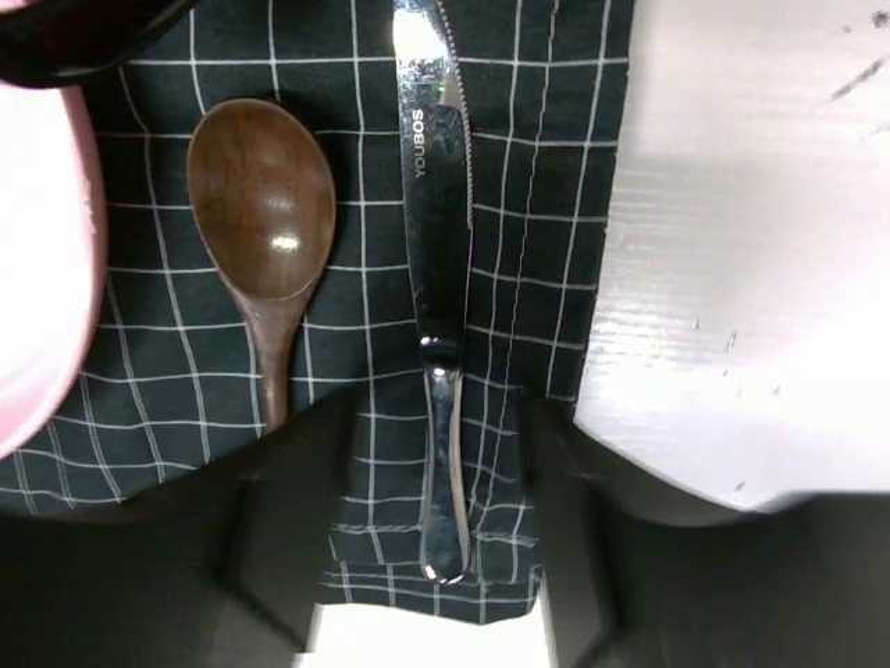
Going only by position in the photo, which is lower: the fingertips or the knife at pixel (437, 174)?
In the photo, the fingertips appear lower than the knife at pixel (437, 174).
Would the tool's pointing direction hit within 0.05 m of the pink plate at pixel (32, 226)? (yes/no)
No
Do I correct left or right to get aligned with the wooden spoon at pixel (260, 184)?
Should be left.
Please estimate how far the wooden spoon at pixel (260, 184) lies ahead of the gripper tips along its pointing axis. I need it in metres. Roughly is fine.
Approximately 0.02 m.
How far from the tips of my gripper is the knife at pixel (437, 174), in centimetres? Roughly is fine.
Around 6 cm to the knife at pixel (437, 174).
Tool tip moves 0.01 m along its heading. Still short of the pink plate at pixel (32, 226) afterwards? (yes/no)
Yes
